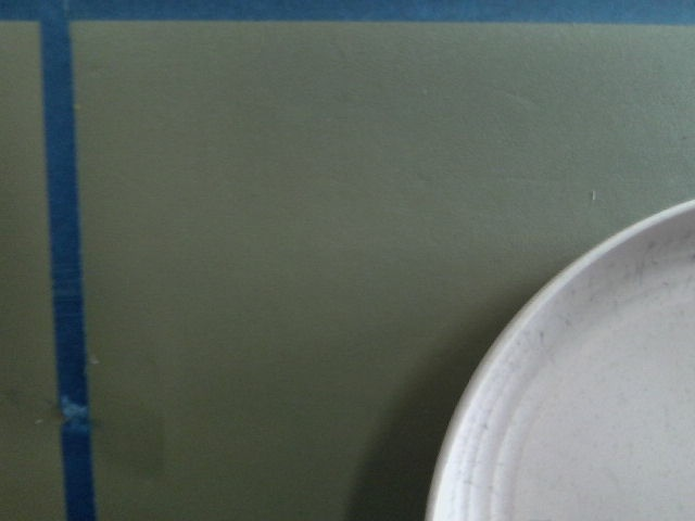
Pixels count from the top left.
Find the distance between the surface at (387, 54) and the camera. Use cm. -> 17.4
How far does the surface at (210, 47) lie from the point of view of this shot in cm? -> 16.9
what is distance of the surface at (68, 282) to the camera
Use cm. -> 17.0
